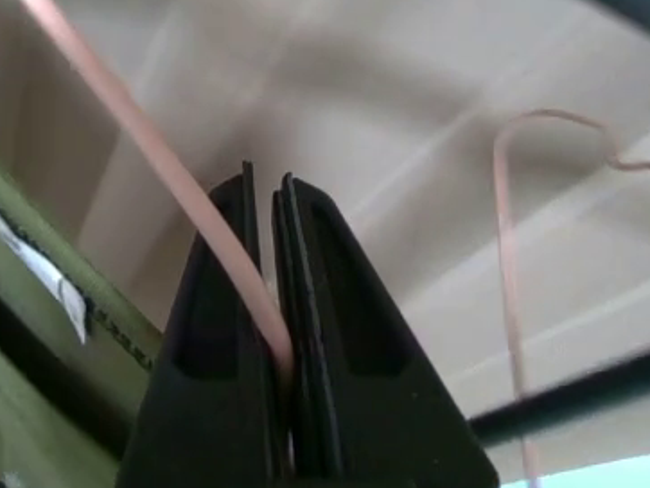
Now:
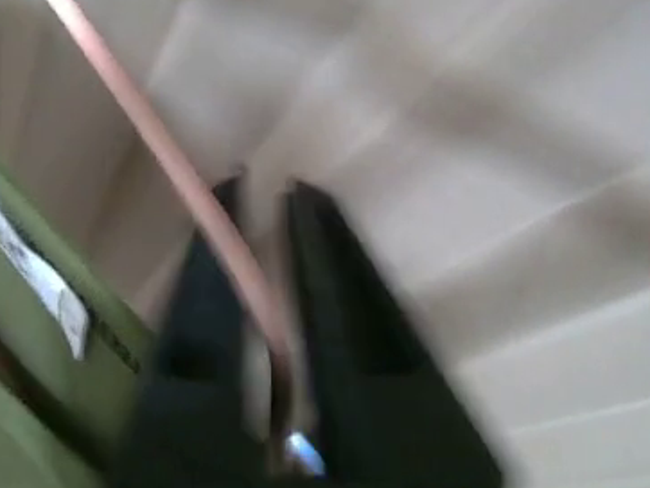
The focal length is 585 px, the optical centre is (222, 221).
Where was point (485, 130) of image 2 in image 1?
[346, 81]
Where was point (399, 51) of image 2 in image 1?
[242, 14]
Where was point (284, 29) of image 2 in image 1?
[127, 8]
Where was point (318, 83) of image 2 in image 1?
[176, 57]
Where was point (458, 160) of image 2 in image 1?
[330, 115]
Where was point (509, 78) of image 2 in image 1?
[352, 27]
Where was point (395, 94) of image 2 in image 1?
[251, 58]
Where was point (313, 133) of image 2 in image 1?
[186, 108]
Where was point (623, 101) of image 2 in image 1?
[463, 35]
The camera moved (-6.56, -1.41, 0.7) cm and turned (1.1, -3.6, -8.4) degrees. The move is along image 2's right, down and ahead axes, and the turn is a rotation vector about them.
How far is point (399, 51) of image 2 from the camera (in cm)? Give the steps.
In image 1: (242, 14)
Lens distortion: small
With the camera's turn undone = (242, 14) rotated by (-1.1, 3.6, 8.4) degrees = (308, 33)
Parallax in x = 308 - 399 = -91 px
Pixels from centre = 308 - 222 = 86 px
Depth = (focal length · move right - pixels from centre · move ahead) / parallax = (585 · (-6.56) - 86 · 0.7) / (-91) = (-3837.6 - 60.2) / (-91) = -3897.8 / (-91) = 42.8 cm
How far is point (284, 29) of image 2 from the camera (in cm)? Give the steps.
In image 1: (127, 8)
Lens distortion: small
With the camera's turn undone = (127, 8) rotated by (-1.1, 3.6, 8.4) degrees = (196, 13)
Parallax in x = 196 - 284 = -88 px
Pixels from centre = 196 - 222 = -26 px
Depth = (focal length · move right - pixels from centre · move ahead) / parallax = (585 · (-6.56) - (-26) · 0.7) / (-88) = (-3837.6 - (-18.2)) / (-88) = -3819.4 / (-88) = 43.4 cm
